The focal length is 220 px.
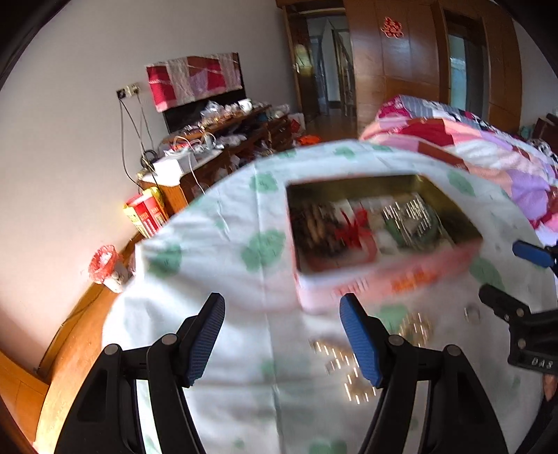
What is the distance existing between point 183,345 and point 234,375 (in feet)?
0.282

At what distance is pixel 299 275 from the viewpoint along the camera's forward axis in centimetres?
14.9

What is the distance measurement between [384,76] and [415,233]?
3010 millimetres

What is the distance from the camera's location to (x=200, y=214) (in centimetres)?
29.7

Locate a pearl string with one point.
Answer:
[348,363]

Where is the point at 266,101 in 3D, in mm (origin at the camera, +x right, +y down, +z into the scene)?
(-163, -1592, 2079)

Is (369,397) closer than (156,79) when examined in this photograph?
Yes

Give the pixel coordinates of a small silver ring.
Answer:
(472, 312)

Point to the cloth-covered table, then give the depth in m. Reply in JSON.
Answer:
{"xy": [247, 323], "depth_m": 0.168}

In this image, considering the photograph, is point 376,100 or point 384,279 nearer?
point 384,279

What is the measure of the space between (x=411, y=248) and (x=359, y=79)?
3077 millimetres

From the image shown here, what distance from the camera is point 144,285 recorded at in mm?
196

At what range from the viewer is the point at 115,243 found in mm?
1102

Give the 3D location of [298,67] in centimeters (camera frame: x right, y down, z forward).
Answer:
(24.9, -252.8, 237.5)

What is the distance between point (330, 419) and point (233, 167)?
4.905 ft

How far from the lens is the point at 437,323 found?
0.459 ft

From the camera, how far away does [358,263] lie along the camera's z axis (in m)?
0.200

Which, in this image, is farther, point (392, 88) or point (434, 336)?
point (392, 88)

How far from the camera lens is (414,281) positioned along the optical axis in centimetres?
15.9

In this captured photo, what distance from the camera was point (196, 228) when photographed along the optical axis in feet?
0.890

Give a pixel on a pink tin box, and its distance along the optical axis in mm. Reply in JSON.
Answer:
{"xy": [383, 279], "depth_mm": 152}
